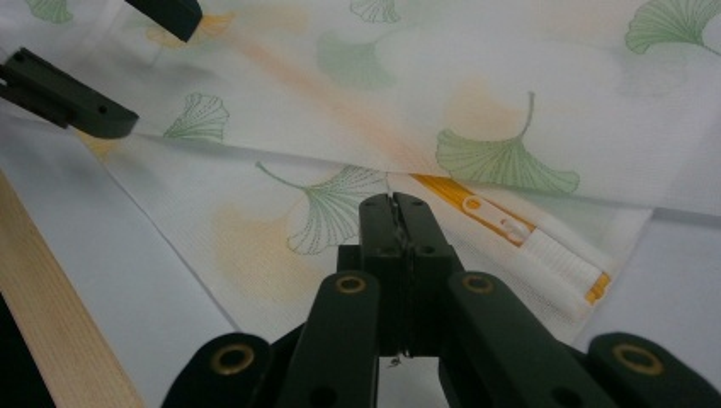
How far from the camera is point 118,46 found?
0.730ft

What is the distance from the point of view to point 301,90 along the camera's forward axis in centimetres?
18.5

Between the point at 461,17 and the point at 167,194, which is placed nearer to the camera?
the point at 167,194

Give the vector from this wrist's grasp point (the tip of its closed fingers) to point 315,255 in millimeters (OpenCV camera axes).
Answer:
(-26, 14, 31)

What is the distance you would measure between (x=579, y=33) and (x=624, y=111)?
5.3 centimetres

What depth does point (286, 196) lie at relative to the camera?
6.19 inches

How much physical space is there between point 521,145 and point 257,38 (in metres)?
0.153

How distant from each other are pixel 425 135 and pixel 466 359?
11.6 centimetres

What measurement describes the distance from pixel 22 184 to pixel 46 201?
0.072 feet

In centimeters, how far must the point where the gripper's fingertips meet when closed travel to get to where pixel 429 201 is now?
4.2

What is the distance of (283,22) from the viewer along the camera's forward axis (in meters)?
0.212

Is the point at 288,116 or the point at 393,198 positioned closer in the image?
the point at 393,198

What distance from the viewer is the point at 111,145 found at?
0.604ft

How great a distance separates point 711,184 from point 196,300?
0.670 feet

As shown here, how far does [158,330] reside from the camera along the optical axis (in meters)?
0.138

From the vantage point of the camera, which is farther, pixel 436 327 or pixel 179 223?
pixel 179 223

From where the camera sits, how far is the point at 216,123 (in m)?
0.181

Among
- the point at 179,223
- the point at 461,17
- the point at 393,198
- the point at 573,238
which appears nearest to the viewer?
the point at 393,198

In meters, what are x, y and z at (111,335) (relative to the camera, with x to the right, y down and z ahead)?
(-0.094, 0.050, 0.139)

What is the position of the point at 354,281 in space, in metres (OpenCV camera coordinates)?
(-0.001, 0.015, 0.070)

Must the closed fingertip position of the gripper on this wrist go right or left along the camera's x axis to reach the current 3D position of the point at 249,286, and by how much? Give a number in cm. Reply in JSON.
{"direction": "left", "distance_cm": 5.1}

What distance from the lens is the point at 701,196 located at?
0.462ft

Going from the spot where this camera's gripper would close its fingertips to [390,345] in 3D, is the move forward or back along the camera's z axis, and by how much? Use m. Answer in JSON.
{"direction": "back", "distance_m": 0.035}

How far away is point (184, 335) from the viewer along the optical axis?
136mm

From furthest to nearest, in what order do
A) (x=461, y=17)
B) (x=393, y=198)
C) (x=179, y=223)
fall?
(x=461, y=17) → (x=179, y=223) → (x=393, y=198)

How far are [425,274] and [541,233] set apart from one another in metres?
0.080

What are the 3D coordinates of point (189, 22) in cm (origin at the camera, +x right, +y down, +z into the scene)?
(-8.3, -8.8, 17.8)
